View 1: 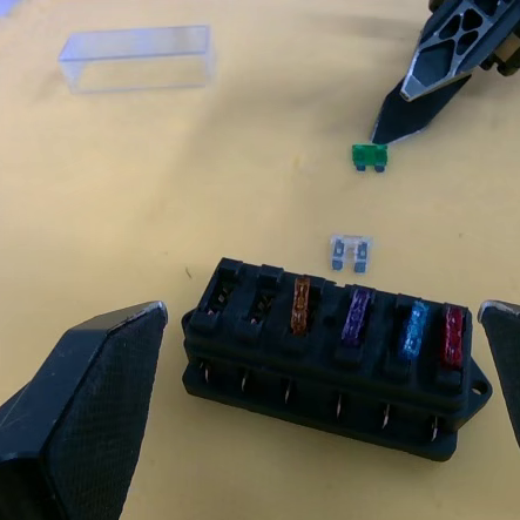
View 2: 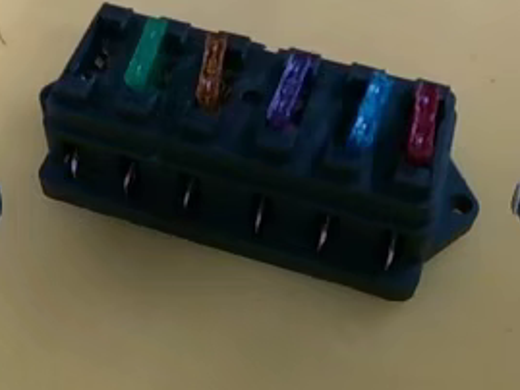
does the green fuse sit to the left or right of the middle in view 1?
Right
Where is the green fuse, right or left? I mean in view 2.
Left
